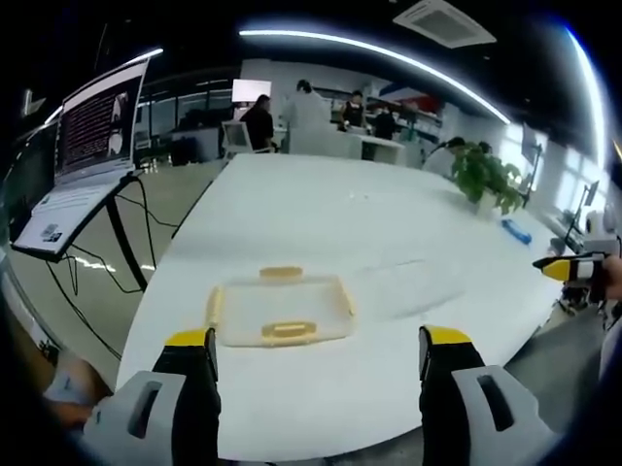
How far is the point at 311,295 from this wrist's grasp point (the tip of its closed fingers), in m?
0.173

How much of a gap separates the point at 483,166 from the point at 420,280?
2.188ft

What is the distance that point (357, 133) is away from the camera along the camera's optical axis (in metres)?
3.208

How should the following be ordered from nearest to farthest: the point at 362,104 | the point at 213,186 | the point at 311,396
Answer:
the point at 311,396, the point at 213,186, the point at 362,104

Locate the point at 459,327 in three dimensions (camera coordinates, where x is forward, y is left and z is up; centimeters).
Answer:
(24.5, -22.4, -14.7)

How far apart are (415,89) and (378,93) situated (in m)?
0.968

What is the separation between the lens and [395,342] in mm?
232

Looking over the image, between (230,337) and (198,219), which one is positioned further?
(198,219)

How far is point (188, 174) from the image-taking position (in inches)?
106.58

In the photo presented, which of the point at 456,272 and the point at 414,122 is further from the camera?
the point at 414,122

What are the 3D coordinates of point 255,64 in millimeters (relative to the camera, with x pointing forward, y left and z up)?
(2817, 1187, 3246)

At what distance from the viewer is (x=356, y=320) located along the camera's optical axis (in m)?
0.261

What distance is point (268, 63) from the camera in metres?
2.859

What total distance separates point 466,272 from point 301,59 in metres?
4.334

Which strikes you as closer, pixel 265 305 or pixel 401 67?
pixel 265 305

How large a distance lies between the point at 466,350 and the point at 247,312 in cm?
25.4

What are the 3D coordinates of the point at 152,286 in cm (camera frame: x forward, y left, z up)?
(25.6, 27.6, -8.8)

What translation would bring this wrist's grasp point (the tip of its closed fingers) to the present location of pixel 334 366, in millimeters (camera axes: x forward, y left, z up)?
(78, -23, -101)

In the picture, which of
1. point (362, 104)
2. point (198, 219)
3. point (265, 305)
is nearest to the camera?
point (265, 305)

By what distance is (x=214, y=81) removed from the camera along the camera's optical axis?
9.123ft

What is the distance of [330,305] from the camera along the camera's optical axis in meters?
0.281

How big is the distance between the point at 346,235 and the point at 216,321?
1.006ft

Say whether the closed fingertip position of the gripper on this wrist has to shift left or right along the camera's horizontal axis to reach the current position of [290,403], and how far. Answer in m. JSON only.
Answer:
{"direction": "left", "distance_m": 0.026}

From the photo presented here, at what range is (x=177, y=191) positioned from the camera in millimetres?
2206

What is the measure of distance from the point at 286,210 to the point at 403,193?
49.0cm

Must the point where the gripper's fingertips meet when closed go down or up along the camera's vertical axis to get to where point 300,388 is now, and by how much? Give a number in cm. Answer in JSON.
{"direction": "down", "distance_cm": 11.5}

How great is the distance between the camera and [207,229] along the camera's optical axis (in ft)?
1.351
